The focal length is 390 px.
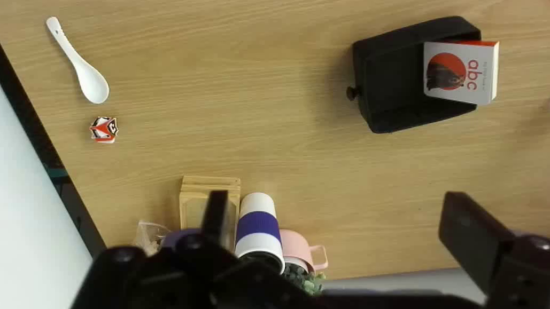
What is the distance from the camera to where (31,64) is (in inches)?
24.65

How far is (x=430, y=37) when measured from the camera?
0.58 metres

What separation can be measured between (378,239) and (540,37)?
50.0 cm

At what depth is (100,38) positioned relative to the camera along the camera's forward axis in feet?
1.99

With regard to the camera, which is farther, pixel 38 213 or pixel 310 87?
pixel 38 213

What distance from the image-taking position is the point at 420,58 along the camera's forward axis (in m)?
0.64

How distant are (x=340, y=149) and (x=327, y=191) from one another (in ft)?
0.35

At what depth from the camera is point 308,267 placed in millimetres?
845

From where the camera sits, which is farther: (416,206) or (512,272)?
(416,206)

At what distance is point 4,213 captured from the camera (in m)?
0.69

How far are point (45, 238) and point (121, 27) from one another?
484mm

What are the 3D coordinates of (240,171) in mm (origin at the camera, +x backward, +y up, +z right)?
(-770, -34, -68)

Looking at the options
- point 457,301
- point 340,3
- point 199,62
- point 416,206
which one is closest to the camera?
point 457,301

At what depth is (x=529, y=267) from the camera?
9.8 centimetres

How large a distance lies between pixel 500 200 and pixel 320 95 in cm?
47.5

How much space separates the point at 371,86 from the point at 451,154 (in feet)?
0.78

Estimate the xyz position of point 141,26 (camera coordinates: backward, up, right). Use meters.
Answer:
(-0.598, 0.196, -0.205)

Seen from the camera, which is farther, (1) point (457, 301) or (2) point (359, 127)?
(2) point (359, 127)

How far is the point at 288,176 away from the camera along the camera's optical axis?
782 mm

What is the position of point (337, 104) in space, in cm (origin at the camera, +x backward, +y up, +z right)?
(-69.1, 8.8, 10.9)

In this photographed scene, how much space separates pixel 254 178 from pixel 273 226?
0.339ft

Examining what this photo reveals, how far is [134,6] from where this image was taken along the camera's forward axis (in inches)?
22.87

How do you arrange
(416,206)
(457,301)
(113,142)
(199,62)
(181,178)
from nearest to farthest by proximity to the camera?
(457,301), (199,62), (113,142), (181,178), (416,206)
